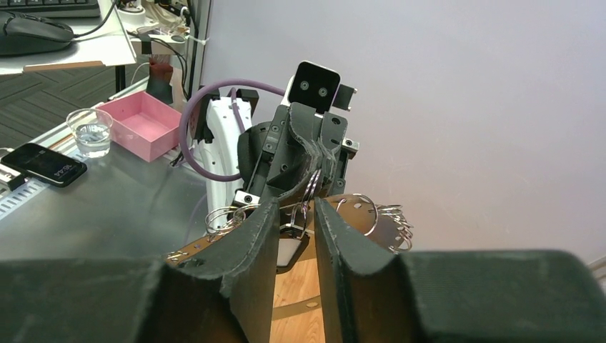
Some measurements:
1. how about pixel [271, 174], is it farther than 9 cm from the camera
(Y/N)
Y.
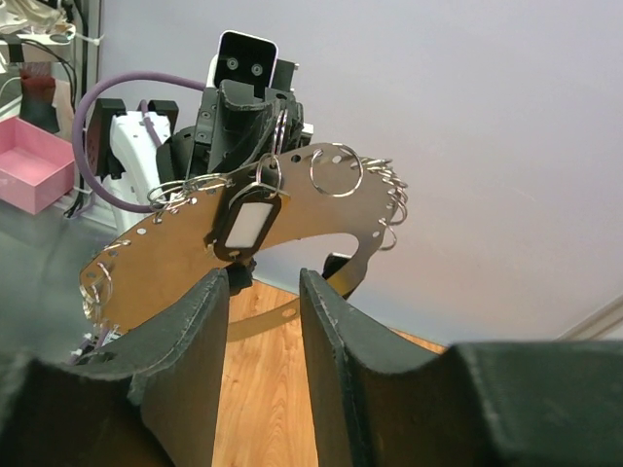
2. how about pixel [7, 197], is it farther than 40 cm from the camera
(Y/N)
Y.
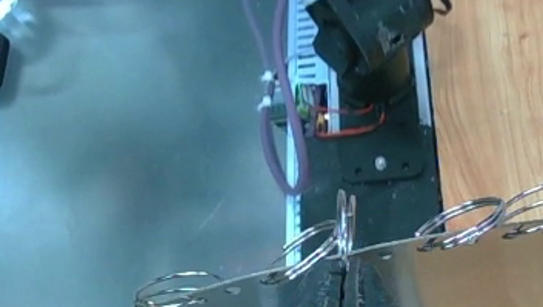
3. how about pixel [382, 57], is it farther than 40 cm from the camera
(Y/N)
Y.
